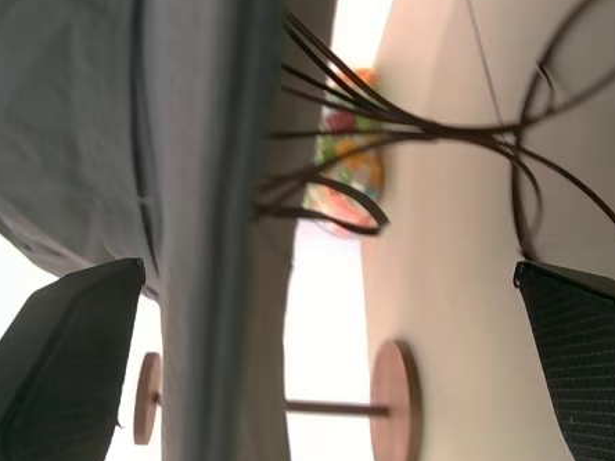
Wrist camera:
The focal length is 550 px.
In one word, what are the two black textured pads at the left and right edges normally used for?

Gripping

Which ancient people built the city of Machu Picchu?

The Inca built Machu Picchu in the 15th century.

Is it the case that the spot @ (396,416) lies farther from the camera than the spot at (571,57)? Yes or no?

yes

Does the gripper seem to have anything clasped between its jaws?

Nothing clearly held

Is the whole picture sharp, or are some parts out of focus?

Much of the picture is blurry, including the grey object up close and the colourful item in the background.

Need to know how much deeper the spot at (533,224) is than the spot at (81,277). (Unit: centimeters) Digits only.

24.7

